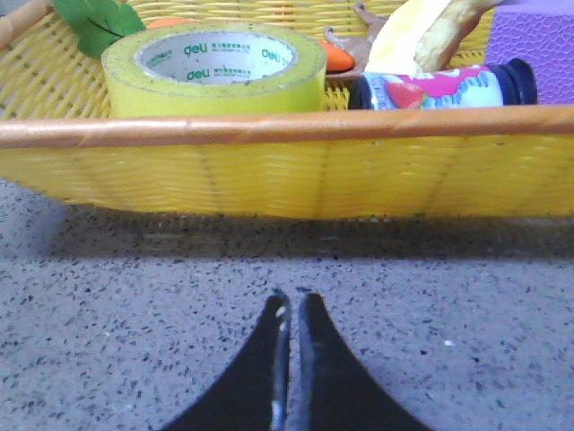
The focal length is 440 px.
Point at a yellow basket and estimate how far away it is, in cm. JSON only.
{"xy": [334, 163], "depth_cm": 15.4}
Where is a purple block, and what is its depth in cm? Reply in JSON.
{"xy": [533, 30], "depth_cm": 25.1}
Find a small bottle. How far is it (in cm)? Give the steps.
Pixel: (477, 85)
Edge pixels: (351, 93), (535, 80)
Size in pixels = √((535 − 351)² + (93 − 80)²) = 184 px
Actual size ≈ 8.3 cm
Distance from the camera = focal length × actual size ÷ size in pixels = 440 × 8.3 ÷ 184 = 19.8 cm
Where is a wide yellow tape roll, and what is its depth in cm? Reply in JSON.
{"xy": [194, 67], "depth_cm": 26.4}
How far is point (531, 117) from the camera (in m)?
0.14
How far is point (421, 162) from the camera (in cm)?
15.4
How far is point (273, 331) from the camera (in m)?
0.09
